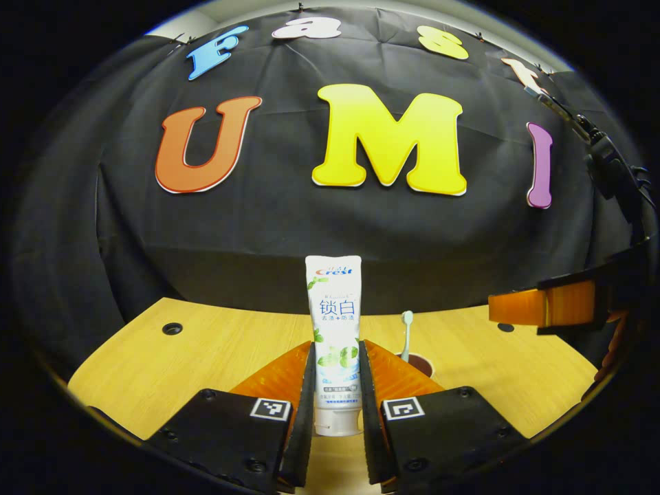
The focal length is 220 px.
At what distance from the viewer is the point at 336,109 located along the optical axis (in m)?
0.38

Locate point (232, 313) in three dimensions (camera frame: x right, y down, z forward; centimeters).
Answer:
(-22.3, 16.9, 43.8)

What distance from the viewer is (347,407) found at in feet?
0.31

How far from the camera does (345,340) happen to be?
0.12 meters

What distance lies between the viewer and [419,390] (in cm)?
7.0

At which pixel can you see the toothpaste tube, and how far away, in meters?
(335, 323), 0.122 meters

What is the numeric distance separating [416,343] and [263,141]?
0.57m

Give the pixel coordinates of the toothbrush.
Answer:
(406, 333)

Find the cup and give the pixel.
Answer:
(420,361)

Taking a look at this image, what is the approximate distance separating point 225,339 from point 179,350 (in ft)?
0.34

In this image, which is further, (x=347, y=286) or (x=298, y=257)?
(x=298, y=257)

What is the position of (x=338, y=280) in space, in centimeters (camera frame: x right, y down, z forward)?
(0.5, 2.4, 13.7)

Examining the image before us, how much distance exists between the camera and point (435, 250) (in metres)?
0.43

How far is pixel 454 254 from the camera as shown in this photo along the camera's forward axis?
42.7 centimetres

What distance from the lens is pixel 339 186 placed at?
0.43m

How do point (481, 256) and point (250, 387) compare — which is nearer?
point (250, 387)

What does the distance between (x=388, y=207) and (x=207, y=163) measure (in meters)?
0.42

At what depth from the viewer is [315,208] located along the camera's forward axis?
0.43m

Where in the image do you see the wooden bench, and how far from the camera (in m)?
(192, 350), 0.296 m

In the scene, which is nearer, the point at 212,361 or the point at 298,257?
the point at 212,361

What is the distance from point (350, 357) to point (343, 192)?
0.37 m
